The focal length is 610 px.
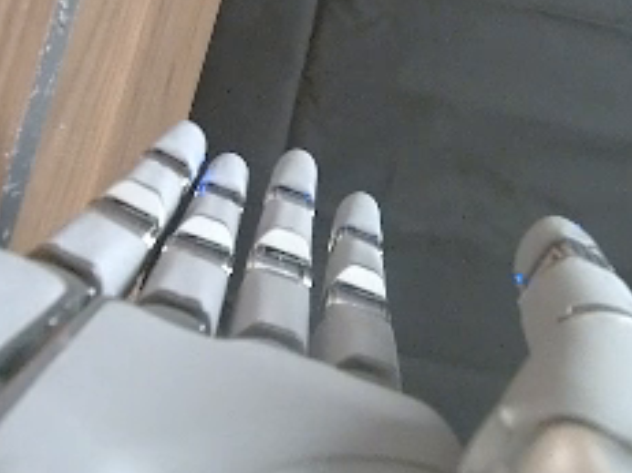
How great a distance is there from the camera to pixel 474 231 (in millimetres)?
512

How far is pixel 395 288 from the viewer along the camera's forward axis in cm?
50.8

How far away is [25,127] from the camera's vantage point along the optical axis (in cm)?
22.6

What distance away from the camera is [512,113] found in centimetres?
51.2

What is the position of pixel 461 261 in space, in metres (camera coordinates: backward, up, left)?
(-0.512, -0.018, -0.122)

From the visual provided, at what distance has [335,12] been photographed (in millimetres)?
500

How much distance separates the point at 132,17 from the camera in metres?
0.301

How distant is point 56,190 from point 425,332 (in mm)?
332

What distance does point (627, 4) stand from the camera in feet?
1.691

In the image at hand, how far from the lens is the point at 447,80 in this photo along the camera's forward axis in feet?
1.664

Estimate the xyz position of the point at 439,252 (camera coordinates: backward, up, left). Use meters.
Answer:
(-0.510, -0.012, -0.103)

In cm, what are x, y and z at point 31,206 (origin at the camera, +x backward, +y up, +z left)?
(-24.9, 1.2, 11.6)

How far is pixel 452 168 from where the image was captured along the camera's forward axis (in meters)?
0.509
